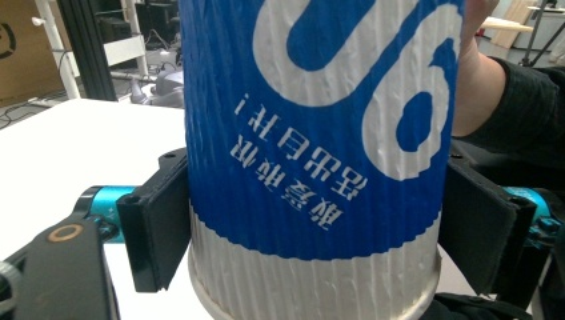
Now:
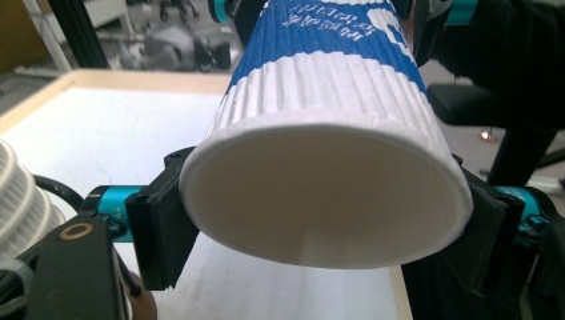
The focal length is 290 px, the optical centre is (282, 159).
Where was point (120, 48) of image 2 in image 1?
[132, 86]
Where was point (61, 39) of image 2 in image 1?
[77, 74]
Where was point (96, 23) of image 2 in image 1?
[112, 62]
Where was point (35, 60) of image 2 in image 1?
[50, 92]
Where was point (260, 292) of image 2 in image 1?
out of view
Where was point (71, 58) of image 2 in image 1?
[82, 91]
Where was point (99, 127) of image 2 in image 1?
[85, 158]
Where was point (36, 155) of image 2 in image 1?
[5, 184]
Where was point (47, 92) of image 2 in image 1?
[40, 119]
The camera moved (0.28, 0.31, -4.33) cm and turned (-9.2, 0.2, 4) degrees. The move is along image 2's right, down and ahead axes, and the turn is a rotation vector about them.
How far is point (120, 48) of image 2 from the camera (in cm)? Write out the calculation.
Same point in image 1: (132, 86)
Lens distortion: small
With the camera's turn undone = (132, 86) rotated by (9.2, -0.2, -4) degrees = (116, 45)
Disparity in x = 116 - 120 = -4 px, too small to triangulate
Estimated depth ≈ 201.9 cm
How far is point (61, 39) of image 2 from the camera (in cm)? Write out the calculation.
Same point in image 1: (77, 74)
Lens distortion: small
With the camera's turn undone = (77, 74) rotated by (9.2, -0.2, -4) degrees = (56, 36)
Disparity in x = 56 - 61 = -5 px, too small to triangulate
Estimated depth ≈ 180.3 cm
